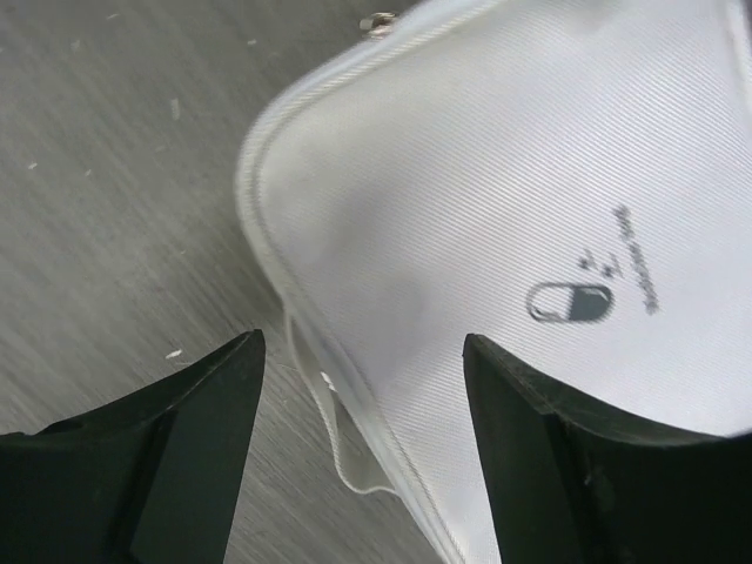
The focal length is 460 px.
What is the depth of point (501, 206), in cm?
17.9
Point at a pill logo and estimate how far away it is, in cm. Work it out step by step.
Location: (555, 302)
Edge pixels: (570, 283), (570, 322)
Apparent size = 322 - 283 = 39 px
Real size ≈ 1.7 cm
Distance from the camera = focal length × real size / apparent size = 460 × 1.7 / 39 = 20.1 cm
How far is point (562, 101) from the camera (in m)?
0.18
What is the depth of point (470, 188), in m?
0.17
